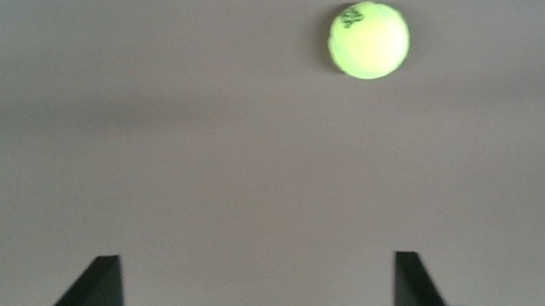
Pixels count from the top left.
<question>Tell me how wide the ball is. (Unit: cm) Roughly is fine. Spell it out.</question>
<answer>seven centimetres</answer>
